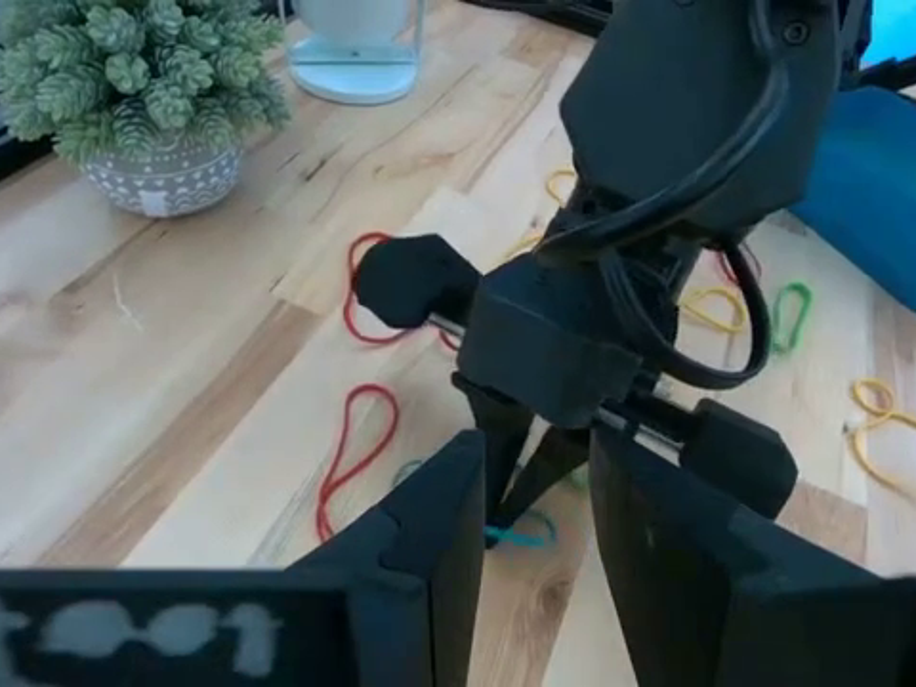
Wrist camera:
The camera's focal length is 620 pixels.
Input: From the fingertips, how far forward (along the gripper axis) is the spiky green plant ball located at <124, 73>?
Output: 21.6 cm
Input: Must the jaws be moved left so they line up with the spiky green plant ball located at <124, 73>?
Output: yes
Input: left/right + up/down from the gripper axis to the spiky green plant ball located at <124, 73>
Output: left: 18.0 cm, then up: 7.9 cm
